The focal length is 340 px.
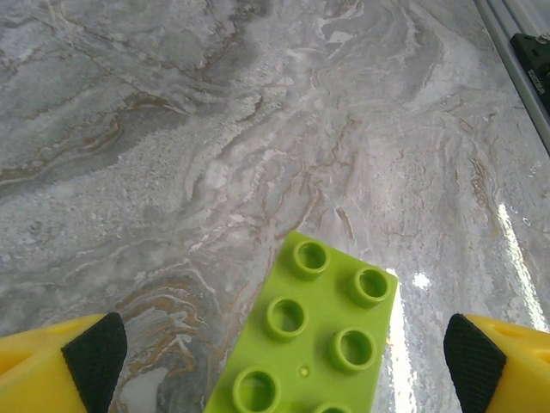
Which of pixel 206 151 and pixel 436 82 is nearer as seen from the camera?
pixel 206 151

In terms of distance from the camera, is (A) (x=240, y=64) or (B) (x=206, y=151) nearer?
(B) (x=206, y=151)

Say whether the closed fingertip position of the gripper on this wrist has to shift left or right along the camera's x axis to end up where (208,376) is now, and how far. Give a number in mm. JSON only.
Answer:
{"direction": "left", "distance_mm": 35}

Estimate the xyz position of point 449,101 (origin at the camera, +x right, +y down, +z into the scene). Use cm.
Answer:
(16.7, -10.4, 33.0)

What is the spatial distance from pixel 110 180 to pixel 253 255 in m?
0.103

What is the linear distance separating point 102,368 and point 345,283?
64 millimetres

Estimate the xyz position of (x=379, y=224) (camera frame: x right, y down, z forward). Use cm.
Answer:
(6.8, 1.2, 23.0)

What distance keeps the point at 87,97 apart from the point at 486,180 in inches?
12.61

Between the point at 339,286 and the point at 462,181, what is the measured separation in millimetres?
231

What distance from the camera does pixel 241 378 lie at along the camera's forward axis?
0.065 m

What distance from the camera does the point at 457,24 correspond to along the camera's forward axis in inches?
17.16

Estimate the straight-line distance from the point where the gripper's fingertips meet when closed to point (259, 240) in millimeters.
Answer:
116

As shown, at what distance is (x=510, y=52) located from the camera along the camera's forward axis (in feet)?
1.362

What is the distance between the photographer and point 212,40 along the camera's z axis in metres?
0.319

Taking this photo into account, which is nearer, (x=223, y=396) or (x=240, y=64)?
(x=223, y=396)

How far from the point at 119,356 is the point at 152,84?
9.19 inches

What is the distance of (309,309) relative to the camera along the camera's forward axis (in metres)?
0.078

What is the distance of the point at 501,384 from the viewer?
2.76 inches

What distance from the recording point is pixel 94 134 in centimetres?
23.1

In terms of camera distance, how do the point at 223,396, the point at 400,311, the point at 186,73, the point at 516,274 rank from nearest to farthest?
the point at 223,396 → the point at 400,311 → the point at 516,274 → the point at 186,73

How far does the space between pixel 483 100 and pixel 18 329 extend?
415mm

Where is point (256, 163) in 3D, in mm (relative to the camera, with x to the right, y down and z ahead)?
(-16, -31, 241)

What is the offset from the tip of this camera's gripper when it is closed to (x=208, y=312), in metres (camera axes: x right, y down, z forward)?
(-0.039, 0.021, 0.085)

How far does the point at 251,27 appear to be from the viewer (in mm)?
342

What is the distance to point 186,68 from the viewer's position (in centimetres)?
28.8

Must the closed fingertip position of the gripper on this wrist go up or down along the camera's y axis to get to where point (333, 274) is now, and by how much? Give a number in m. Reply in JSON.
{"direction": "up", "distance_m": 0.018}

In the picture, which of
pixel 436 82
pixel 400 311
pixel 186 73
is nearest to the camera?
pixel 400 311
